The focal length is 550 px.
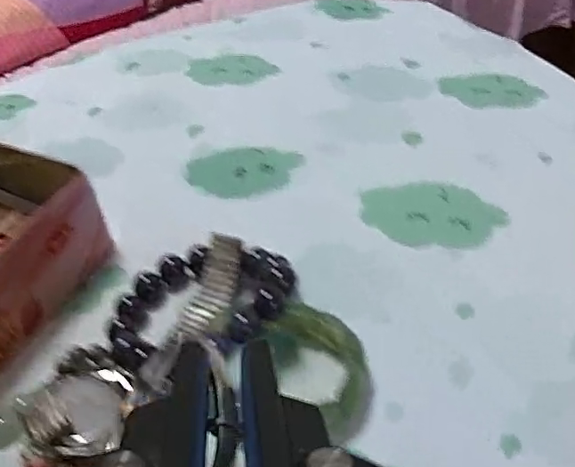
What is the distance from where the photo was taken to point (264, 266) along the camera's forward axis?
21.8cm

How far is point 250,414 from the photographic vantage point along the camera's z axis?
93 mm

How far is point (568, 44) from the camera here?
1409 millimetres

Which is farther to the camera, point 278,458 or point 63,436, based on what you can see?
point 63,436

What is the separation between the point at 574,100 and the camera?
0.303m

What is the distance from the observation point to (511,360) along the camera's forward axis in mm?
191

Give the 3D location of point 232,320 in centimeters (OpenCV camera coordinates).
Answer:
(-2.1, 3.4, 20.9)

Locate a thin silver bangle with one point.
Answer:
(220, 436)

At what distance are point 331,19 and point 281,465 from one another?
400 mm

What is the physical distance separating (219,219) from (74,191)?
0.074 m

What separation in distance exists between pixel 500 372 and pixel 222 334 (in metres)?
0.109

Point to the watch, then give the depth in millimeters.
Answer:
[78,410], 174 millimeters

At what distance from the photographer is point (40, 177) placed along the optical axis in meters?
0.266

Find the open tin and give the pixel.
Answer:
[56, 182]

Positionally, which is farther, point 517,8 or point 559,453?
point 517,8

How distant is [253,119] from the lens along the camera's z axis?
0.331m

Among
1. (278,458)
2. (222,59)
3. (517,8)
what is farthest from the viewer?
(517,8)

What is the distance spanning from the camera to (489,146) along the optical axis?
283mm

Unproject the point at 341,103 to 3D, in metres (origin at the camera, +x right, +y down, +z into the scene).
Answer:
(0.034, -0.080, 0.330)

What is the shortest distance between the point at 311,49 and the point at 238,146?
0.392ft
